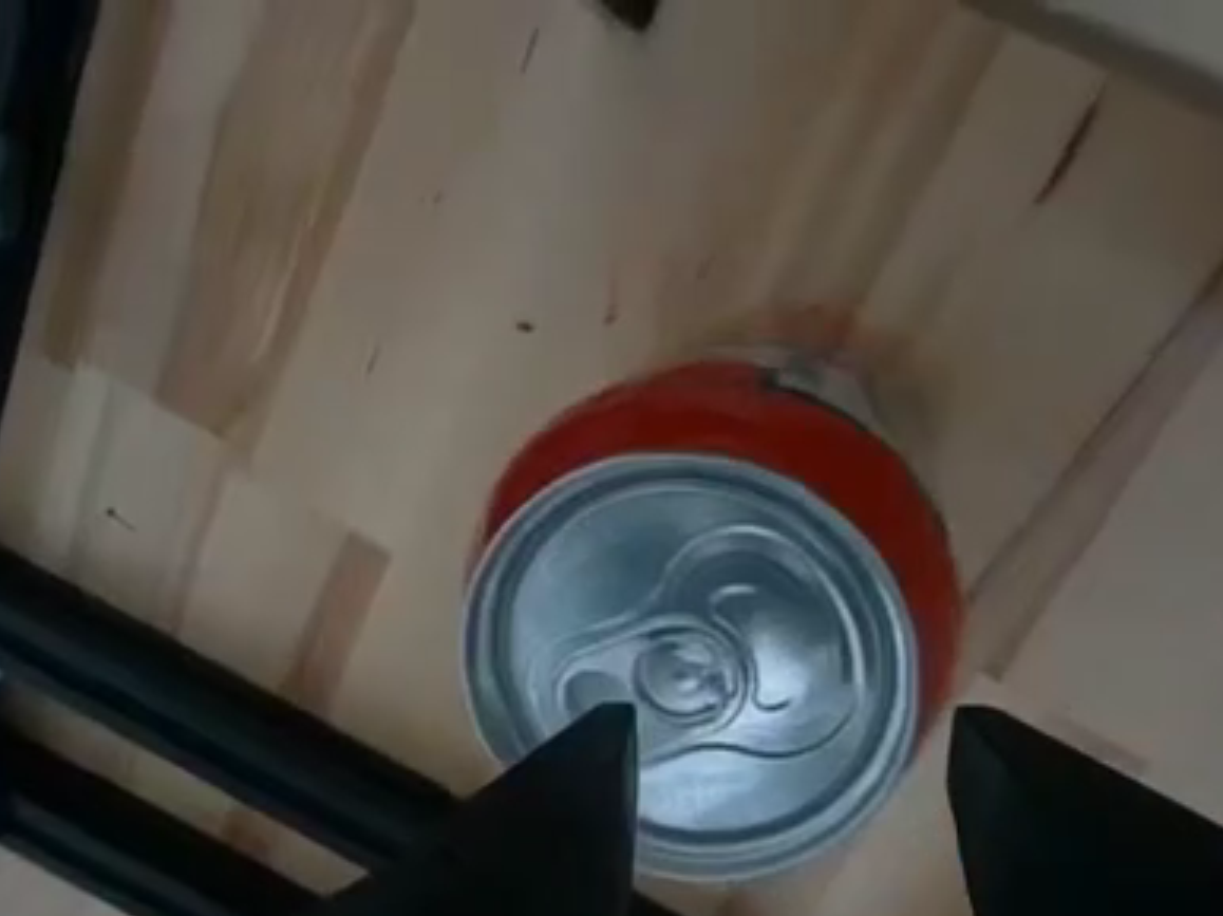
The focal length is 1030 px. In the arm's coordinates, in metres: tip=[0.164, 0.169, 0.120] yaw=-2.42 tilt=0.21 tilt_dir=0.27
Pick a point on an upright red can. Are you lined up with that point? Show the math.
Upright red can: at (701, 648)
Spot straight below the gripper: (823, 688)
Offset right in the picture ~ -0.016 m
Offset up in the picture ~ 0.005 m
Picture right, in the arm's axes = (cos(yaw), sin(yaw)) = (cos(-2.42), sin(-2.42)) = (-0.751, -0.661)
Picture up, in the arm's axes = (-sin(yaw), cos(yaw)) = (0.661, -0.751)
Move = offset right * picture right + offset up * picture up = -0.016 * (-0.751, -0.661) + 0.005 * (0.661, -0.751) = (0.015, 0.007) m
Target = tip + move = (0.164, 0.169) + (0.015, 0.007) = (0.179, 0.176) m
Length of the move = sqrt(0.015**2 + 0.007**2) = 0.017 m
Lined up (within 0.02 m)? 0.017 < 0.02, so yes
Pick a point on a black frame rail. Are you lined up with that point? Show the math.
Black frame rail: at (166, 686)
Spot straight below the gripper: (823, 688)
Offset right in the picture ~ -0.181 m
Offset up in the picture ~ -0.048 m
Picture right, in the arm's axes = (cos(yaw), sin(yaw)) = (cos(-2.42), sin(-2.42)) = (-0.751, -0.661)
Picture up, in the arm's axes = (-sin(yaw), cos(yaw)) = (0.661, -0.751)
Move = offset right * picture right + offset up * picture up = -0.181 * (-0.751, -0.661) + (-0.048) * (0.661, -0.751) = (0.104, 0.156) m
Target = tip + move = (0.164, 0.169) + (0.104, 0.156) = (0.268, 0.325) m
Length of the move = sqrt(0.104**2 + 0.156**2) = 0.187 m
Lined up (within 0.02 m)? 0.187 >= 0.02, so no
